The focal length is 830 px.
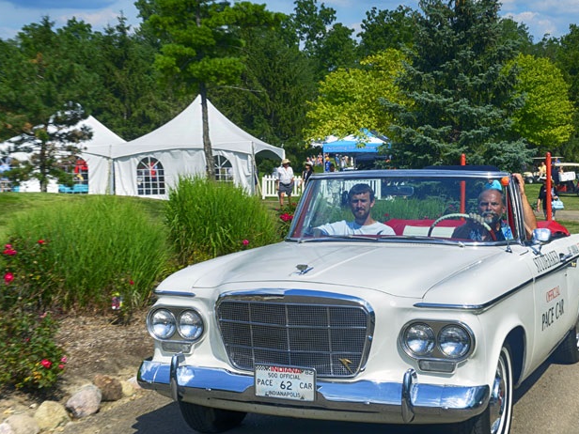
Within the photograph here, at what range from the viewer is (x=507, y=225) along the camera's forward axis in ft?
19.6

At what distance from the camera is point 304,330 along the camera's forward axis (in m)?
4.71

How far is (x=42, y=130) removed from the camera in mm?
23540

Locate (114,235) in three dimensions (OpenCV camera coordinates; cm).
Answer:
(-189, 20, 902)

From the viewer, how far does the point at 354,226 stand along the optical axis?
6.27m

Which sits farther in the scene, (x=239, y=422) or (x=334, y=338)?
(x=239, y=422)

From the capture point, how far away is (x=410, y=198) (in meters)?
6.25

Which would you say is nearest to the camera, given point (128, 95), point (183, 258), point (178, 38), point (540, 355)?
point (540, 355)

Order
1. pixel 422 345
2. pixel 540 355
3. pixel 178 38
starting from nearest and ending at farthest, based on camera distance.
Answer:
pixel 422 345, pixel 540 355, pixel 178 38

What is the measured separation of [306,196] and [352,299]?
214 centimetres

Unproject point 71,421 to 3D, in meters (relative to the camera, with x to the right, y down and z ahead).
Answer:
(-1.61, 1.51, 6.17)

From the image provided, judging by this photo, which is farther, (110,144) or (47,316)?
(110,144)

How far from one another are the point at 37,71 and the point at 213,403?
19.9m

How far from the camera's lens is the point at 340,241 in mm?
6167

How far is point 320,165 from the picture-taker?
3970 cm

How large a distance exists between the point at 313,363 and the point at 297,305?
34 centimetres

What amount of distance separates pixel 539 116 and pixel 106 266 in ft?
150

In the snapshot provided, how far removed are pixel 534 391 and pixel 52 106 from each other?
758 inches

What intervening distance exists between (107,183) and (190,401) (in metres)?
29.3

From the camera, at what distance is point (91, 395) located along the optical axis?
21.0ft

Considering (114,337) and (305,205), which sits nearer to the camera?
(305,205)

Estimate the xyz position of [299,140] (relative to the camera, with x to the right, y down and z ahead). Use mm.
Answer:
(680, -5187, 56267)

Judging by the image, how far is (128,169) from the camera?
112 feet
